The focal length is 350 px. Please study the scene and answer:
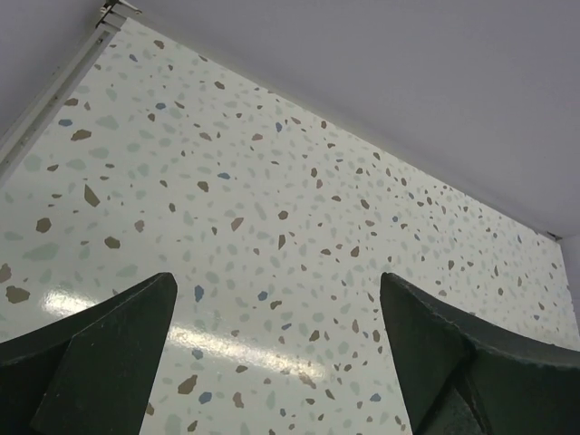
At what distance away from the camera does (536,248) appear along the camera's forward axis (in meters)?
0.854

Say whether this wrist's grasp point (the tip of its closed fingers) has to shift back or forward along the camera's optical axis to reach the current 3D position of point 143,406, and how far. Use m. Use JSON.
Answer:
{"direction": "back", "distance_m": 0.032}

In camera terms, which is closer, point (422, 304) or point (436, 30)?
point (422, 304)

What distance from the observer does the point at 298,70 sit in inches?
25.53

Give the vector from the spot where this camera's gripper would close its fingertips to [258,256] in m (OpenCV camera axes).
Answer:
(-0.046, 0.027, 0.368)

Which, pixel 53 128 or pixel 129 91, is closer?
pixel 53 128

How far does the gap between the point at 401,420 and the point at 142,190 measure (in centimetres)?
49.5

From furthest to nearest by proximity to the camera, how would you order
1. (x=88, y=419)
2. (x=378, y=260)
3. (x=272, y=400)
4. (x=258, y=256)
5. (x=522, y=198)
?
(x=522, y=198), (x=378, y=260), (x=258, y=256), (x=272, y=400), (x=88, y=419)

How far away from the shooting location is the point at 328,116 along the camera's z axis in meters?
0.702

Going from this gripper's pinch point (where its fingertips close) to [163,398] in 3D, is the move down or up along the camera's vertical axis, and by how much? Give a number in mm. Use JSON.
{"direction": "down", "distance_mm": 176}

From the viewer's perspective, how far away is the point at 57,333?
0.083 metres

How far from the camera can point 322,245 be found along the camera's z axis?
22.60 inches

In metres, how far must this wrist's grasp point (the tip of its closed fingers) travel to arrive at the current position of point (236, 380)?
0.344

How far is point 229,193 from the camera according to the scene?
536mm

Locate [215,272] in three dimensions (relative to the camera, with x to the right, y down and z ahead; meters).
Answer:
(-0.109, 0.070, 0.478)

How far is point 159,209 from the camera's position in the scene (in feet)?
1.565

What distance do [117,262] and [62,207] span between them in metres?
0.093

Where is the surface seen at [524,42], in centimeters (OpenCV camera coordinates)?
(35.0, -27.3, 53.5)

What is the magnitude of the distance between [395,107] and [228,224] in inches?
15.85

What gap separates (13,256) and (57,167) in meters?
0.121

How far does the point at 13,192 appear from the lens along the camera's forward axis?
1.335ft

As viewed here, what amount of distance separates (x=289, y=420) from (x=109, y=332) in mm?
420

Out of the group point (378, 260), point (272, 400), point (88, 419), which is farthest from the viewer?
point (378, 260)

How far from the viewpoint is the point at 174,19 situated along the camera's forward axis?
0.604 meters

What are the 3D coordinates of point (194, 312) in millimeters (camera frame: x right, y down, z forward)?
(-128, 116, 446)

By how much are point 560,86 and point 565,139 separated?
132 mm

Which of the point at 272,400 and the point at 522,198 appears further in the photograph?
the point at 522,198
